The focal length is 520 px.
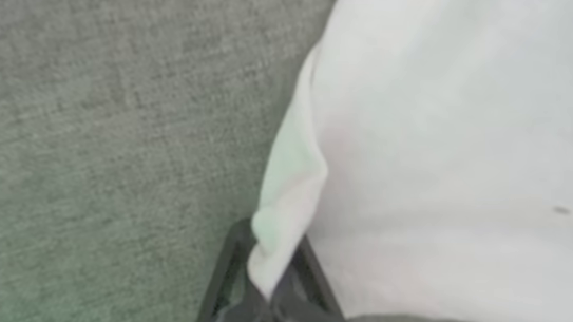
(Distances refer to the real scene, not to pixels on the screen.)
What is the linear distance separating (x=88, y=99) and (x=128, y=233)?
2.5cm

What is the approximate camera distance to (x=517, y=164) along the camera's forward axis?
0.093m

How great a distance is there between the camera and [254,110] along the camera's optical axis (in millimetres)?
93

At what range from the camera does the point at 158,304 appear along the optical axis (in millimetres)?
93

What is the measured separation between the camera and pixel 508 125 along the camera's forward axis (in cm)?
9.2

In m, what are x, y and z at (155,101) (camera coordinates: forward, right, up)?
(0.091, -0.023, 0.010)

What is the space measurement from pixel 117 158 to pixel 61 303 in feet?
0.090

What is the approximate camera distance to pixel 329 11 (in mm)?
94

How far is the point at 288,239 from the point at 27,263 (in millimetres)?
46

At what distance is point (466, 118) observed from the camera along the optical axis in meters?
0.091

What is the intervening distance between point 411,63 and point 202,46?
0.036 meters

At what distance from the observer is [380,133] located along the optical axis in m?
0.090

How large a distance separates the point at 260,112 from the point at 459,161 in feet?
0.117

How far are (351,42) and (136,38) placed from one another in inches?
1.47

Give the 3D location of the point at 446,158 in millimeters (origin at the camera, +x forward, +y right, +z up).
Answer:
(91, 28, 0)

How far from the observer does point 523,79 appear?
93 millimetres

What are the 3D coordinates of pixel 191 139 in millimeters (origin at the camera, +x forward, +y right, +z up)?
(92, -17, 4)

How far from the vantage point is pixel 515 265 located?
96mm
